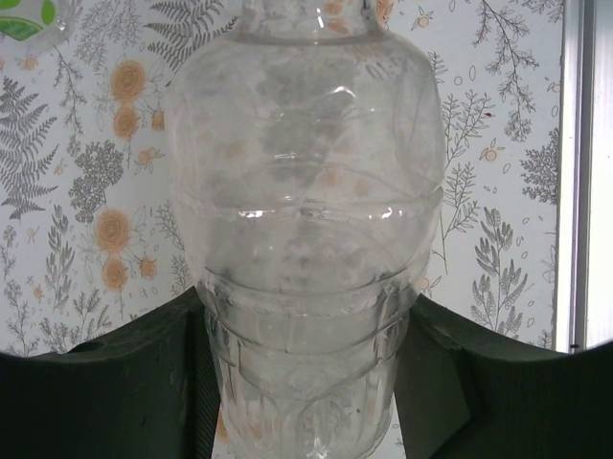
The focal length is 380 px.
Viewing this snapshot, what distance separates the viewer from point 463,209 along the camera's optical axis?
0.280 m

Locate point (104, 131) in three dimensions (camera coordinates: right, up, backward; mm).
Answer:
(-196, 98, -369)

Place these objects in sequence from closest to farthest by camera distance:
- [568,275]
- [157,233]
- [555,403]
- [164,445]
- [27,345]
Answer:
[555,403]
[164,445]
[568,275]
[157,233]
[27,345]

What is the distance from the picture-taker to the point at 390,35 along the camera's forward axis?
297 mm

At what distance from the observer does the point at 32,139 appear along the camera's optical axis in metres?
0.394

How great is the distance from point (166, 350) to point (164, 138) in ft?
1.014

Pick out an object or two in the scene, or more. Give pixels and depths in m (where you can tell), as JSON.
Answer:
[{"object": "green bottle", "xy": [21, 19], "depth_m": 0.345}, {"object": "clear bottle", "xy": [306, 172]}]

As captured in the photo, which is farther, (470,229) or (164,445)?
(470,229)

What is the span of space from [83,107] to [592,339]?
1.584 feet

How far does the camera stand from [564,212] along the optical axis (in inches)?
10.32

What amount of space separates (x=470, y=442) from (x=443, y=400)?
1.1cm

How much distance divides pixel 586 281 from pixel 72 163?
46.0 centimetres

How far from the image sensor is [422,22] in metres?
0.291

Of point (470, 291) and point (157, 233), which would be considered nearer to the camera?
point (470, 291)

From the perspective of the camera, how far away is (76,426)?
0.052 metres

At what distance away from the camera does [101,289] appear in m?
0.364

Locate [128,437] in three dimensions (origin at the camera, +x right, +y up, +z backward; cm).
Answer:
(-3.1, -3.7, -6.6)

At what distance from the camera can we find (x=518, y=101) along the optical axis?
272 mm
